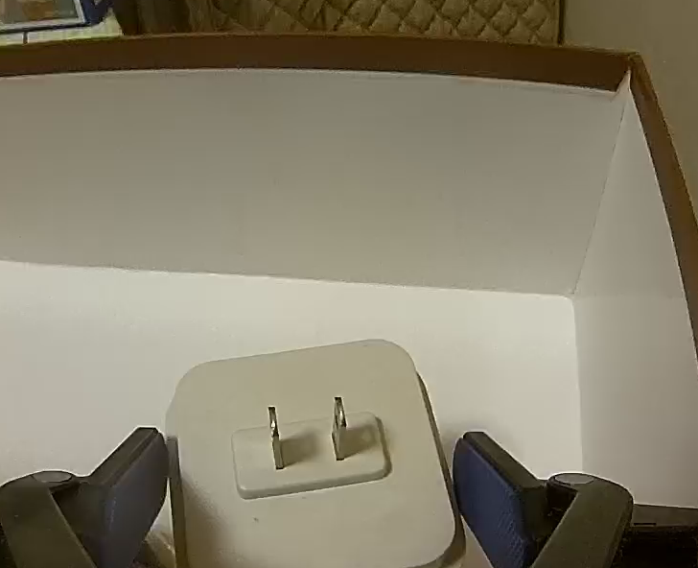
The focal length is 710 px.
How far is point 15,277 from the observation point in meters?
0.309

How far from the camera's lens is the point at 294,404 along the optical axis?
0.460 ft

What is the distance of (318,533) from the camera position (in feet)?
0.402

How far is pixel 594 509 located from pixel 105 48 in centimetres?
20.5

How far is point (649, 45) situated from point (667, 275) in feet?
1.882

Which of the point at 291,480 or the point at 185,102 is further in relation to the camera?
the point at 185,102

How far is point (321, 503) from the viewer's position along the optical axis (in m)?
0.126

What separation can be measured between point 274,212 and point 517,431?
12.1 cm

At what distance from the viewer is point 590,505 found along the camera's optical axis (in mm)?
89

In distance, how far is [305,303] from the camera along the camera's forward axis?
0.963ft

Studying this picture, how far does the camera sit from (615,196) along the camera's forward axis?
0.222 metres

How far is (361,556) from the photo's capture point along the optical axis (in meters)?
0.120

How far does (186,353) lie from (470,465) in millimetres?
179

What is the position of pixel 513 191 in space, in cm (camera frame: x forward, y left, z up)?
(24.4, -5.7, 3.2)

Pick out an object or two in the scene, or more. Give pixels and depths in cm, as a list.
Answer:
- brown-rimmed box [679, 205]: 16.7 cm
- white plug charger [314, 473]: 12.8 cm

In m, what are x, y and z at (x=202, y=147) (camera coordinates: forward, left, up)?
(0.244, 0.051, 0.048)

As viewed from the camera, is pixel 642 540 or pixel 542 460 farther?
pixel 542 460
